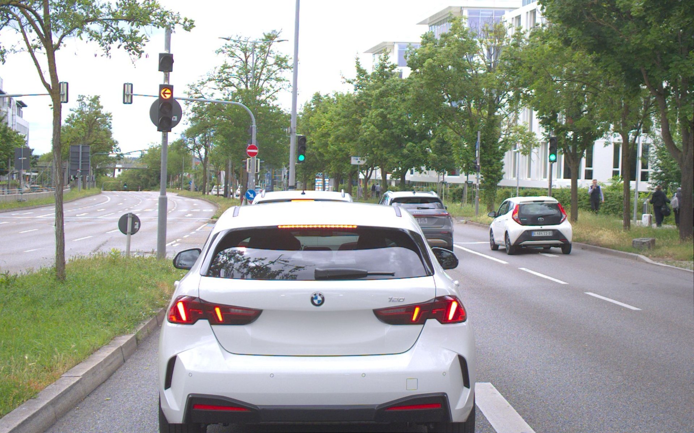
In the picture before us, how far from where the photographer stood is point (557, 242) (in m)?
30.0

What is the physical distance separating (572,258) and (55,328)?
19.1 meters

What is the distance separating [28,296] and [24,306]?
1015 millimetres

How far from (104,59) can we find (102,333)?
4.65 metres

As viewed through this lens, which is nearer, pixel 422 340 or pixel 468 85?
pixel 422 340

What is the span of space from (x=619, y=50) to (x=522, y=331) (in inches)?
834

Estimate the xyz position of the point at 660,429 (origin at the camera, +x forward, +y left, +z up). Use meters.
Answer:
(8.27, -2.11, -1.44)

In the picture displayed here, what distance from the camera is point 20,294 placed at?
14.6m

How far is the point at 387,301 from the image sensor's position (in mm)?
6507

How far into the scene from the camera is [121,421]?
8449 mm

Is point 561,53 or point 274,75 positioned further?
point 274,75

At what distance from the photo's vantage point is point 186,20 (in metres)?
16.1

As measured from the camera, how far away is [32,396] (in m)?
8.20

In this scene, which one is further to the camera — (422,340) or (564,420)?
(564,420)

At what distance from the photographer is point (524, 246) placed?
3040cm

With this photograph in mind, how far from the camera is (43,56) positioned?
52.3 feet

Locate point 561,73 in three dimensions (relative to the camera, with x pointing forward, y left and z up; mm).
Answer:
(38647, -6752, 4302)

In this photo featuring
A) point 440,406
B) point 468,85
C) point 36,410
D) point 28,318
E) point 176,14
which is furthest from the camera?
point 468,85

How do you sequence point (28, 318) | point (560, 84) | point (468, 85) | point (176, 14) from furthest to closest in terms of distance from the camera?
point (468, 85) > point (560, 84) > point (176, 14) > point (28, 318)

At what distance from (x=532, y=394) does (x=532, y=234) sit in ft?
68.3

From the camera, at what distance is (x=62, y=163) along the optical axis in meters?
15.7

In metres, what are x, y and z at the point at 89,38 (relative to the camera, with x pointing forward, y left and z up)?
(16.60, 3.42, 2.32)

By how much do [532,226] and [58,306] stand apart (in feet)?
59.5
